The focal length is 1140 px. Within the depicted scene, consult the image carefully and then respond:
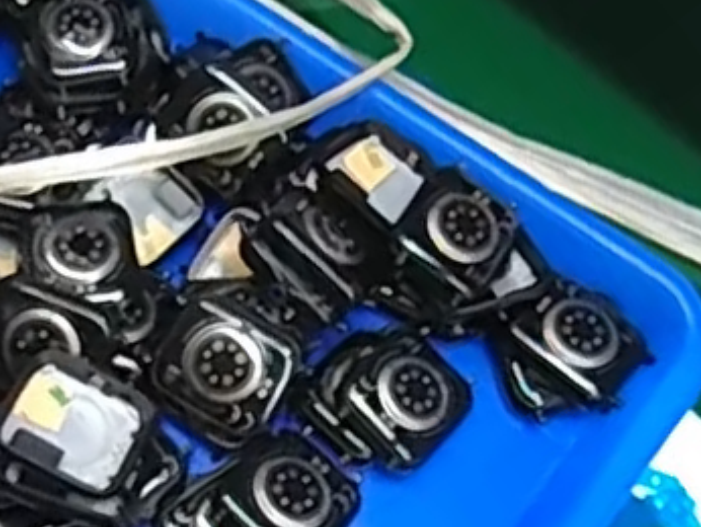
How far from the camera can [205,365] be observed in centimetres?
35.3

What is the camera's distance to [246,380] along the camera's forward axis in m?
0.353

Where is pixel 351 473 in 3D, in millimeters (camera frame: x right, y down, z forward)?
(0, 67, 364)

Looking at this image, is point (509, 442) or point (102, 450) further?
point (509, 442)

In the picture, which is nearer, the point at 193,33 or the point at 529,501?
the point at 529,501

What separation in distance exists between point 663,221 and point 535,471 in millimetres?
115

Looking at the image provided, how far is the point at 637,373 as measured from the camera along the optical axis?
0.390 m

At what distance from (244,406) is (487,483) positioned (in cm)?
8.9

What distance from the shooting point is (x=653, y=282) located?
39.7cm

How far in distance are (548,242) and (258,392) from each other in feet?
0.385

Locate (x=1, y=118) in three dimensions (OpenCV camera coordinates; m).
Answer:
(-0.123, -0.051, 0.394)

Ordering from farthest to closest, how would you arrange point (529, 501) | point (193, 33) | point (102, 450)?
point (193, 33) → point (529, 501) → point (102, 450)

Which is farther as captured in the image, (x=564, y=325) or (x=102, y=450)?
(x=564, y=325)

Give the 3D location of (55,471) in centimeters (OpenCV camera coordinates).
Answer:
(-8.7, 6.2, 32.7)

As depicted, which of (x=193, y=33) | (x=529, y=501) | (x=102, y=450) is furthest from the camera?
(x=193, y=33)

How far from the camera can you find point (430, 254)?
380 mm

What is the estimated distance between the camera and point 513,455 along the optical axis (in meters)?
0.388

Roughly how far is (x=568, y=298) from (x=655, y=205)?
0.075 m

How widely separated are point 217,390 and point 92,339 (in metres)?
0.042

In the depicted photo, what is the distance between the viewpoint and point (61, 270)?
35.9 cm

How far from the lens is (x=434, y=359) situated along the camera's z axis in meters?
0.380

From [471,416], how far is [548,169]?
0.107 m

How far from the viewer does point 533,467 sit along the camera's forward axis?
38.6 cm
